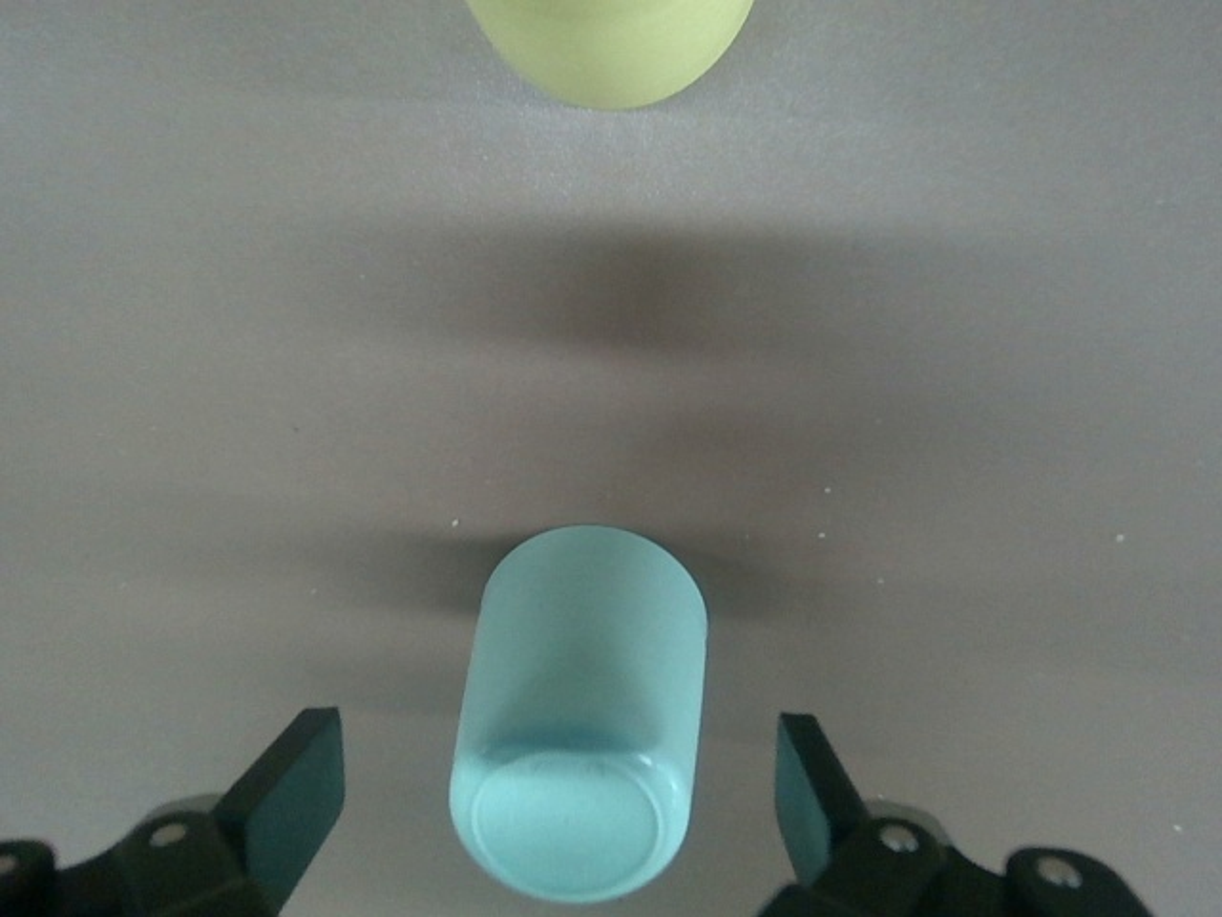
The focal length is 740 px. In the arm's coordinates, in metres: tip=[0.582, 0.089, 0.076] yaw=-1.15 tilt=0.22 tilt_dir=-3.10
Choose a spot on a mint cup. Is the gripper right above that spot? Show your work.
Mint cup: at (579, 725)
Going straight down, the gripper lands at: (567, 730)
Offset right in the picture ≈ 0.003 m
Offset up in the picture ≈ 0.001 m
Picture right, in the arm's axes = (cos(yaw), sin(yaw)) = (cos(-1.15), sin(-1.15)) = (0.408, -0.913)
Picture up, in the arm's axes = (-sin(yaw), cos(yaw)) = (0.913, 0.408)
Move = offset right × picture right + offset up × picture up = 0.003 × (0.408, -0.913) + 0.001 × (0.913, 0.408) = (0.002, -0.002) m
Target = tip + move = (0.582, 0.089) + (0.002, -0.002) = (0.584, 0.087) m
Distance to move = √(0.002² + (-0.002)²) = 0.003 m
Lined up (within 0.02 m)? 0.003 < 0.02, so yes
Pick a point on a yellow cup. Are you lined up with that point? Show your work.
Yellow cup: at (592, 52)
Going straight down, the gripper lands at: (567, 730)
Offset right in the picture ≈ 0.005 m
Offset up in the picture ≈ 0.140 m
Picture right, in the arm's axes = (cos(yaw), sin(yaw)) = (cos(-1.15), sin(-1.15)) = (0.408, -0.913)
Picture up, in the arm's axes = (-sin(yaw), cos(yaw)) = (0.913, 0.408)
Move = offset right × picture right + offset up × picture up = 0.005 × (0.408, -0.913) + 0.140 × (0.913, 0.408) = (0.130, 0.053) m
Target = tip + move = (0.582, 0.089) + (0.130, 0.053) = (0.712, 0.142) m
Distance to move = √(0.130² + 0.053²) = 0.140 m
Lined up (within 0.02 m)? 0.140 ≥ 0.02, so no
